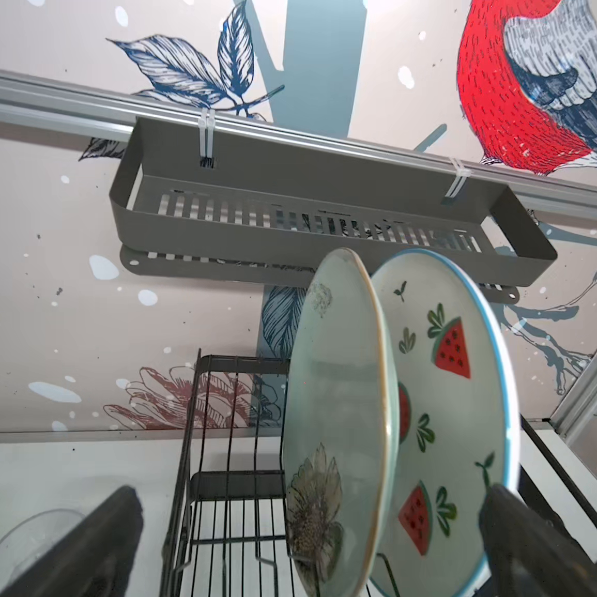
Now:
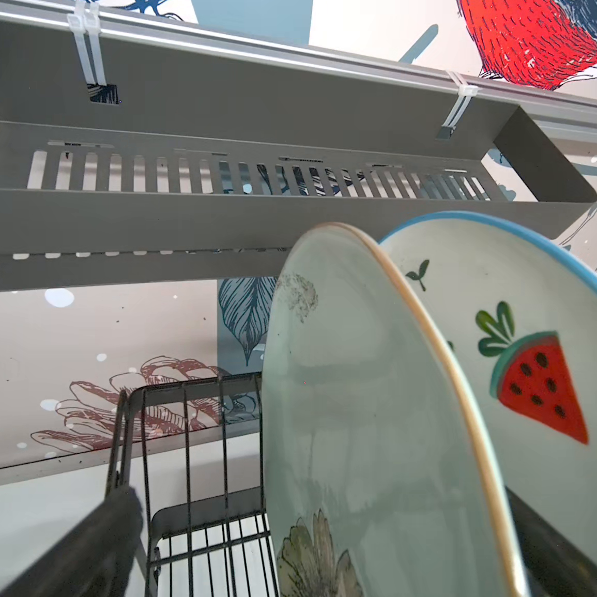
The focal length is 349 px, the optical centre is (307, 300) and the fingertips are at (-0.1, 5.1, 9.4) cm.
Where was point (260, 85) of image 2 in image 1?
[310, 163]
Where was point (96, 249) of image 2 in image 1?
[196, 255]
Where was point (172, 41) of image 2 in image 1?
[258, 134]
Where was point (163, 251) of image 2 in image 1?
[235, 262]
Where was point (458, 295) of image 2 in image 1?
[420, 302]
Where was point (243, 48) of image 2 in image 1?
[302, 139]
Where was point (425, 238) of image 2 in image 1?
[403, 265]
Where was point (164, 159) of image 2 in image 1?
[240, 206]
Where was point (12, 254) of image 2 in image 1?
[148, 253]
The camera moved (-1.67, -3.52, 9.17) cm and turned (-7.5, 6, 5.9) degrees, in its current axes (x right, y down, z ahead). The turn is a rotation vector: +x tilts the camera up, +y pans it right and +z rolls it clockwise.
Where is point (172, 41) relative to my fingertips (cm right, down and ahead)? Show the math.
In image 1: (258, 134)
Lens distortion: small
With the camera's turn undone = (258, 134) rotated by (7.5, -6, -5.9) degrees = (194, 78)
Shift in y = 78 − 41 = 37 px
Pixels from centre = 78 − 300 = -222 px
Depth = (focal length × move down − pixels from centre × move ahead) / shift = (349 × (-3.52) − (-222) × 9.17) / 37 = (-1228.48 − (-2035.74)) / 37 = 807.26 / 37 = 21.8 cm
Right of the camera ≈ -8.5 cm
Down from the camera ≈ -15.1 cm
Offset = (right, down, depth) − fingertips = (-8.5, -15.1, 21.8) − (-0.1, 5.1, 9.4) = (-8.4, -20.2, 12.4) cm
Is that point where the fingertips would close? no
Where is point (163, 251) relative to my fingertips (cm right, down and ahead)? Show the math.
In image 1: (235, 262)
Lens distortion: small
With the camera's turn undone = (235, 262) rotated by (7.5, -6, -5.9) degrees = (188, 223)
Shift in y = 223 − 251 = -28 px
Pixels from centre = 223 − 300 = -77 px
Depth = (focal length × move down − pixels from centre × move ahead) / shift = (349 × (-3.52) − (-77) × 9.17) / (-28) = (-1228.48 − (-706.09)) / (-28) = -522.39 / (-28) = 18.7 cm
Right of the camera ≈ -7.8 cm
Down from the camera ≈ -2.5 cm
Offset = (right, down, depth) − fingertips = (-7.8, -2.5, 18.7) − (-0.1, 5.1, 9.4) = (-7.7, -7.6, 9.3) cm
Is that point where the fingertips would close? no
